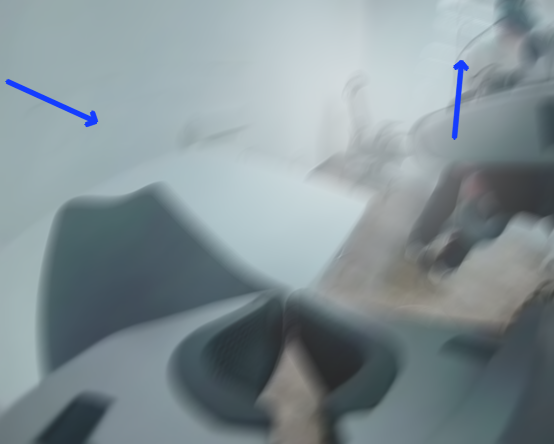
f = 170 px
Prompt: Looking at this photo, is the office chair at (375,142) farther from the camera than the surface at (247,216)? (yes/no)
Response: yes

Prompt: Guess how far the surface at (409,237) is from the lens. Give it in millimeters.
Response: 1199 mm.

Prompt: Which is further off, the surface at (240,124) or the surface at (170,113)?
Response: The surface at (240,124) is further away.

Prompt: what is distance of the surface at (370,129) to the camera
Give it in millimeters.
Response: I'd estimate 1889 mm.

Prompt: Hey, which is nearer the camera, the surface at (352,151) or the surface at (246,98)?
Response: The surface at (246,98) sits closer.

